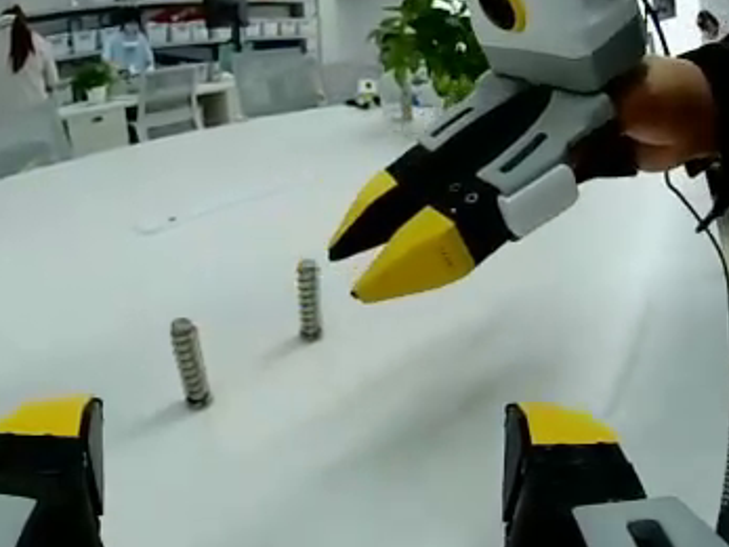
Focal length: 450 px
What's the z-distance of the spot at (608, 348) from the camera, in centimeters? About 28.4 centimeters.
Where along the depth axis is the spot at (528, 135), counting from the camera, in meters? Roughly 0.173 meters.
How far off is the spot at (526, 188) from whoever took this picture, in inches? Somewhere near 6.3 inches.
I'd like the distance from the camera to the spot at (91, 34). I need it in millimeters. It's roughly 3884 millimeters from the lens.
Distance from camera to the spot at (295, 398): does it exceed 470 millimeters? No
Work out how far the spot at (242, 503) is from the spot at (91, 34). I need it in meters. Just about 5.570 meters.
